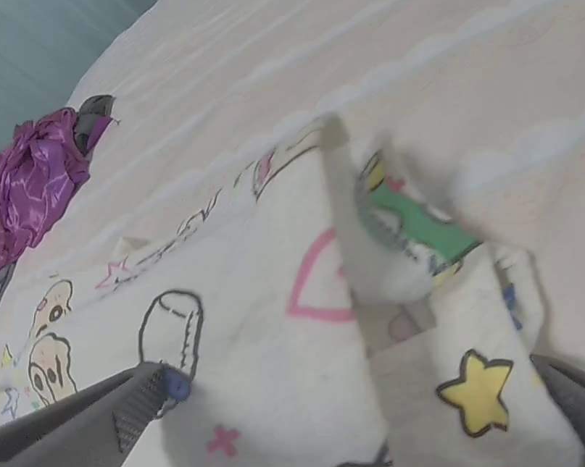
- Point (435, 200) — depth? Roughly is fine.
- 13 centimeters
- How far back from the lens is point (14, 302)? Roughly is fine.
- 43 centimeters
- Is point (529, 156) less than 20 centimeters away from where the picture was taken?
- yes
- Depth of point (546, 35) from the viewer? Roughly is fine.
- 12 centimeters
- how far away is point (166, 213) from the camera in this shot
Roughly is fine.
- 25 centimeters
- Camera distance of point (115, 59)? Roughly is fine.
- 89 centimeters
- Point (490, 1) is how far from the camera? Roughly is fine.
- 15 centimeters
